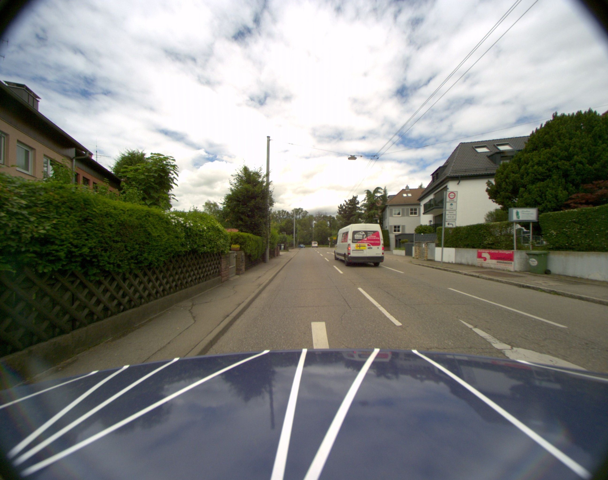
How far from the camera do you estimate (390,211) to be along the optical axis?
37.3 metres

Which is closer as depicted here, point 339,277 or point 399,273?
point 339,277

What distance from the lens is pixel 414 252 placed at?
18456mm

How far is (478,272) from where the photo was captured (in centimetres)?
903

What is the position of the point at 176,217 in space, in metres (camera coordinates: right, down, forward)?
(-2.99, -0.59, 4.99)

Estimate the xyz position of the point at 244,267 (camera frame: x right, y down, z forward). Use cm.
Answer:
(-283, 116, 1000)

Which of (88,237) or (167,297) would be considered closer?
(88,237)

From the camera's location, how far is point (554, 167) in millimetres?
9196

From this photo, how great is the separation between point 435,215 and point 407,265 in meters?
16.9

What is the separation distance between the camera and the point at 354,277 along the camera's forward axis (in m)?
8.24

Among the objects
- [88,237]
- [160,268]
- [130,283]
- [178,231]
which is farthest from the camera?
[178,231]

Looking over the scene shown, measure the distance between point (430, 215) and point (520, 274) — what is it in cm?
2018

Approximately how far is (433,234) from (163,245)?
64.4 feet

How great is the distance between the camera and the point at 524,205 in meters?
9.25

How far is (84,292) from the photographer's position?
278 centimetres

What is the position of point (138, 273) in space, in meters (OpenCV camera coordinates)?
(-2.74, 0.51, 3.52)

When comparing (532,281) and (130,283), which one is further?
(532,281)

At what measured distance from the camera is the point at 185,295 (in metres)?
5.16

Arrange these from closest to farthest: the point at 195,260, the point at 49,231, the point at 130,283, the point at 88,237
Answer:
1. the point at 49,231
2. the point at 88,237
3. the point at 130,283
4. the point at 195,260

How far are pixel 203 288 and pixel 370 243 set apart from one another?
803cm

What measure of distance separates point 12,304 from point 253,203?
9804mm

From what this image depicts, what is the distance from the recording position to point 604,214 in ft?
22.9

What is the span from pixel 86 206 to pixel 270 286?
5641mm
